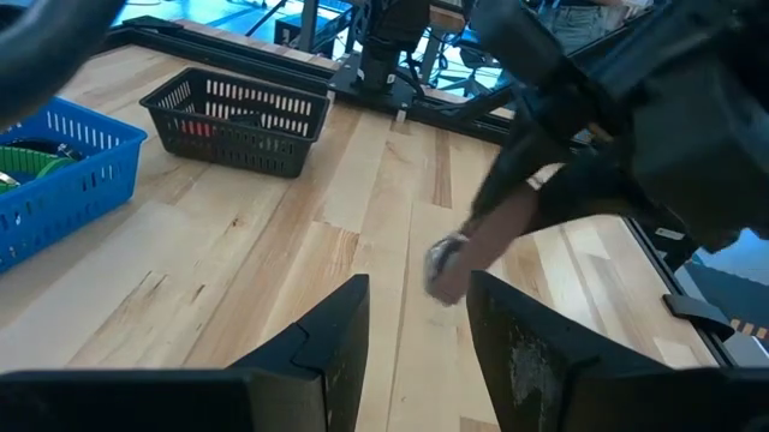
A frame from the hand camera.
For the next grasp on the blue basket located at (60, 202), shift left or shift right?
Left.

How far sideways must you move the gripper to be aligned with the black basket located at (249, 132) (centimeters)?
13.4 cm left.

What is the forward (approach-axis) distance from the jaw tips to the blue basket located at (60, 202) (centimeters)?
13.6 cm.

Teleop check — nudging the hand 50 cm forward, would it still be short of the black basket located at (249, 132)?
No.

